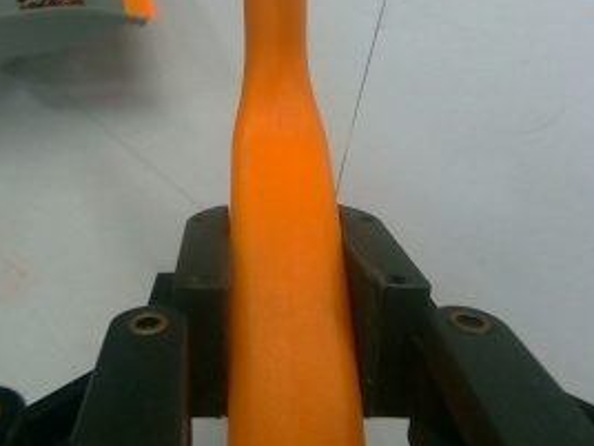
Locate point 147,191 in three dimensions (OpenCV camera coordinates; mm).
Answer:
(-80, -17, 249)

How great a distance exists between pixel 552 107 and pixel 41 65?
13.10 inches

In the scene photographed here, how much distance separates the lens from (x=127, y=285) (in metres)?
0.212

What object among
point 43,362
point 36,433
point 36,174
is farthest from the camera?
point 36,174

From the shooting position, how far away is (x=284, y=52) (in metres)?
0.115

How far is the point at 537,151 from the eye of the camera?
0.252m

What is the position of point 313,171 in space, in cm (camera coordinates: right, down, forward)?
(0.3, -1.0, 9.8)

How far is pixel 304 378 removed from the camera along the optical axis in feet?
0.253

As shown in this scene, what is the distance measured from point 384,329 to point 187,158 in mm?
206

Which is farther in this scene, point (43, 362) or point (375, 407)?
point (43, 362)

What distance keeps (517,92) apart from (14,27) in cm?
28.4

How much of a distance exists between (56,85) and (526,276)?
0.998 feet

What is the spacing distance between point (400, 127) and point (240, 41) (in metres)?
0.138

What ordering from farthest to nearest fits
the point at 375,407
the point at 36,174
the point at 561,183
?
1. the point at 36,174
2. the point at 561,183
3. the point at 375,407

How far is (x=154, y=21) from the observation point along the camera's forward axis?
14.19 inches

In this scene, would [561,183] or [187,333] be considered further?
[561,183]

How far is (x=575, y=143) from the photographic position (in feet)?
0.835

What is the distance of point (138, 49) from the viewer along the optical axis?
33.7 centimetres

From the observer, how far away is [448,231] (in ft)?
0.735

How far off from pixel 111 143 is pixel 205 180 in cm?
7.0

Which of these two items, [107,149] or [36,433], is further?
[107,149]

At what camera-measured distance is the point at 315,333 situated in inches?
3.20

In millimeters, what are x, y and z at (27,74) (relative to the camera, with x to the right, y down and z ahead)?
(-196, -109, 328)
